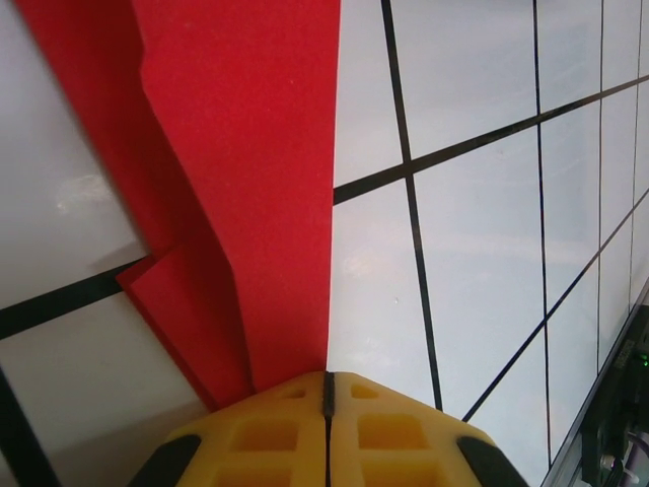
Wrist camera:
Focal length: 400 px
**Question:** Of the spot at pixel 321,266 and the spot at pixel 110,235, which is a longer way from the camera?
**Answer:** the spot at pixel 321,266

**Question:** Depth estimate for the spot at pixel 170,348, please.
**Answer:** 7.1 cm

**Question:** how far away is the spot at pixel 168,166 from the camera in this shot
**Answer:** 6.5 cm

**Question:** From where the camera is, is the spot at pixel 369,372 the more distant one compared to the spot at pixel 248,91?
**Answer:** yes

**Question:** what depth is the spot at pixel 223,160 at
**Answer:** 6.9 cm

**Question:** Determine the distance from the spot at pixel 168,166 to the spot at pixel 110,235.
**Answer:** 1.4 cm

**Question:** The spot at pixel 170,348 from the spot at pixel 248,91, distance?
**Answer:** 4.7 cm

